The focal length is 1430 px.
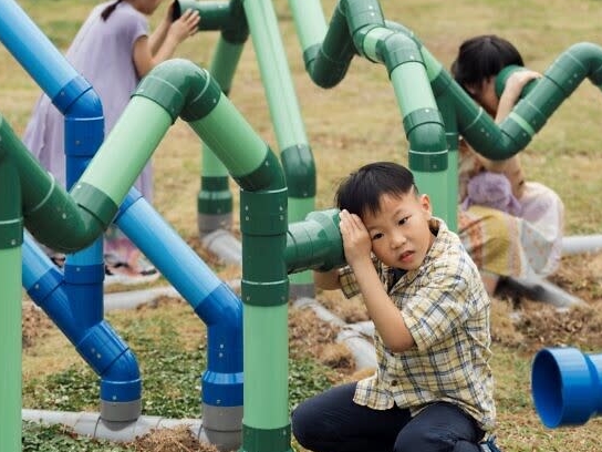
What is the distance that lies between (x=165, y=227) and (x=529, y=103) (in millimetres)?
1521

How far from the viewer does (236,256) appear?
631cm

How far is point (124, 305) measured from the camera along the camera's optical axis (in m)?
5.64

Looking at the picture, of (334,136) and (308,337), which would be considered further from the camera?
(334,136)

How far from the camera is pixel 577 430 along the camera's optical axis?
4285mm

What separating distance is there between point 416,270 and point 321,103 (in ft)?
21.9

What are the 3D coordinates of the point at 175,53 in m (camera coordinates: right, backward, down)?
(-0.97, -10.96, -1.33)

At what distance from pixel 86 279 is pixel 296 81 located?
6.95m

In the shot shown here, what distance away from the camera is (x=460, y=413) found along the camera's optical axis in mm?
3496

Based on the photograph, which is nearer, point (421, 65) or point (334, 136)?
point (421, 65)

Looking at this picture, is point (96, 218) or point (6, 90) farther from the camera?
point (6, 90)

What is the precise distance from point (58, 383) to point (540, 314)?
1.89 metres

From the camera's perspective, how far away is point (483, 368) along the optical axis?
11.6 feet

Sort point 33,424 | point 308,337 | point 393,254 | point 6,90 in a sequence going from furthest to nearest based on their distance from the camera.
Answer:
point 6,90 → point 308,337 → point 33,424 → point 393,254

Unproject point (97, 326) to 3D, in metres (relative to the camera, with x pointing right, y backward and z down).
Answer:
(-0.59, -4.12, 0.29)

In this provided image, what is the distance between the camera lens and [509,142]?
498cm

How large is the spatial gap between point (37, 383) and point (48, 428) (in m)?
0.59

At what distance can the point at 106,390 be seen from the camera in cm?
415

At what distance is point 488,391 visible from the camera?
3.55m

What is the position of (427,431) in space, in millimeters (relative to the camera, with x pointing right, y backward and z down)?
(302, -3423, 490)

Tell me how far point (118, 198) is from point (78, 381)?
6.49 feet

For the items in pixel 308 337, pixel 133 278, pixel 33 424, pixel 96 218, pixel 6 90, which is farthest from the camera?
pixel 6 90

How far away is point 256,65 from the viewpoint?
1114 cm
